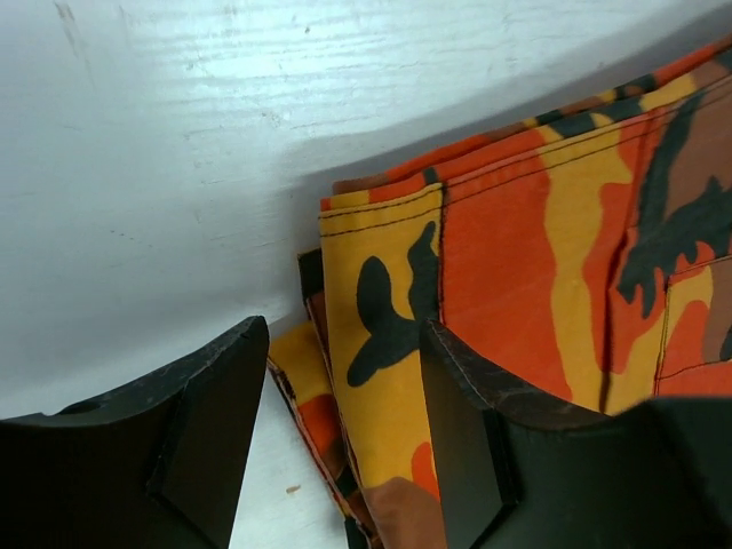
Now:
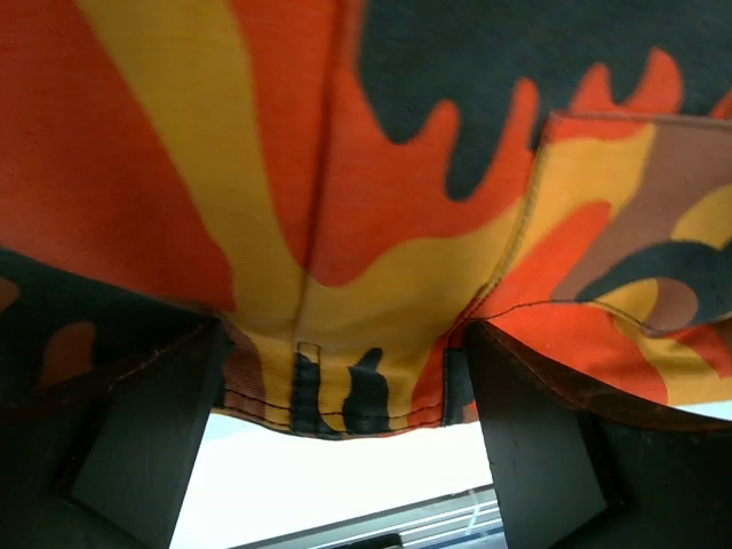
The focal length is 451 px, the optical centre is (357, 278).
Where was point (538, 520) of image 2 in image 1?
on the gripper
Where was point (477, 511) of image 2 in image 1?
out of view
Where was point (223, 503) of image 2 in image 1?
out of view
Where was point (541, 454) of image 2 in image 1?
on the gripper
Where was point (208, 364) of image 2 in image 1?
on the gripper
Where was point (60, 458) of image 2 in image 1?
on the gripper
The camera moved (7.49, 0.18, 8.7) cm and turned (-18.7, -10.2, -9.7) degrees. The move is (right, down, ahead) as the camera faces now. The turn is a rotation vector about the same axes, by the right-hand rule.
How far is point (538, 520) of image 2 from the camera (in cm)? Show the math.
In image 1: it moves with the camera, so can't triangulate
Depth: about 8.9 cm
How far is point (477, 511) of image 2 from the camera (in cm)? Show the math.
In image 1: out of view, so can't triangulate
Depth: about 34.8 cm
